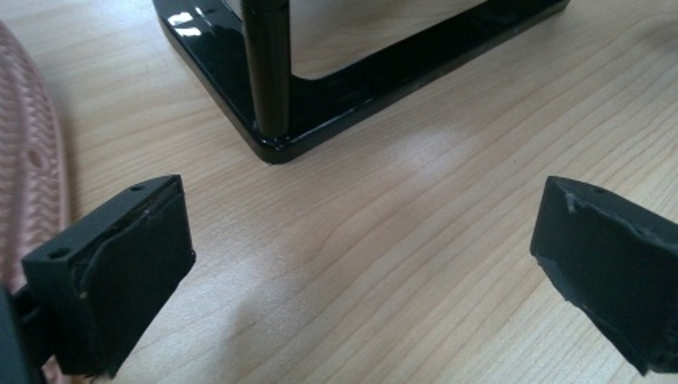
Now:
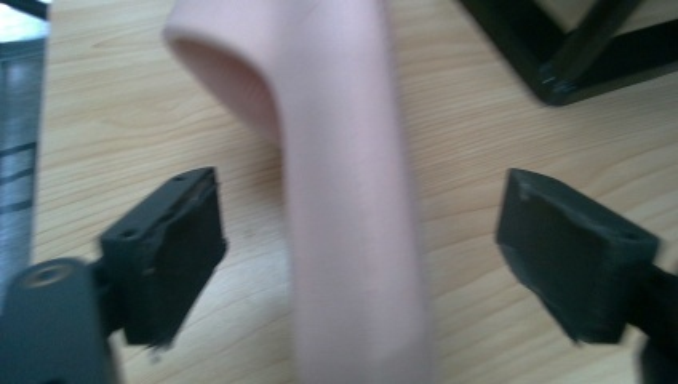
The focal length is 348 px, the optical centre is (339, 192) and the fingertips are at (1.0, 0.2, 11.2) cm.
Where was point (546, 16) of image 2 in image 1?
[246, 66]
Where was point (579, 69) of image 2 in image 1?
[282, 124]
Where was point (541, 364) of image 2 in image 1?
out of view
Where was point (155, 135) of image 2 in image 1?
out of view
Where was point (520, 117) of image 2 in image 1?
[241, 186]
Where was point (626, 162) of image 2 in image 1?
[359, 214]
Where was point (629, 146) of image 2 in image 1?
[362, 193]
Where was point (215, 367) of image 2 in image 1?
out of view
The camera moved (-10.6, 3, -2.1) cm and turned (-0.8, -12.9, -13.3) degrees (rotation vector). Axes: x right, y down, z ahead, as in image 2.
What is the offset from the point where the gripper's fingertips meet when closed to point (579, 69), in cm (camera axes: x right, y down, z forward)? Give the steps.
Match in image 1: (282, 124)
Lens distortion: small
Corrected for the turn = (282, 124) rotated by (0.8, 12.9, 13.3) degrees = (378, 117)
Shift in x = 378 - 579 = -201 px
Pixels from centre = 378 - 339 = 39 px
Depth = (focal length · move right - pixels from centre · move ahead) / shift = (348 · (-10.6) - 39 · (-2.1)) / (-201) = (-3688.8 - (-81.9)) / (-201) = -3606.9 / (-201) = 17.9 cm
Right of the camera ≈ 12.5 cm
Down from the camera ≈ -6.4 cm
Offset = (right, down, depth) - fingertips = (12.5, -6.4, 17.9) - (1.0, 0.2, 11.2) = (11.5, -6.6, 6.7) cm
Would closing now pinch that exact spot? no
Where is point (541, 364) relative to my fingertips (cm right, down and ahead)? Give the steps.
Match in image 1: out of view, so can't triangulate
Depth by eye ≈ 13.7 cm
Right of the camera = (x - centre x) · depth / focal length = (541 - 339) · 13.7 / 348 = 8.0 cm
Down from the camera = (y - centre y) · depth / focal length = (364 - 192) · 13.7 / 348 = 6.8 cm
Offset = (right, down, depth) - fingertips = (8.0, 6.8, 13.7) - (1.0, 0.2, 11.2) = (7.0, 6.6, 2.5) cm
Would closing now pinch that exact spot? no
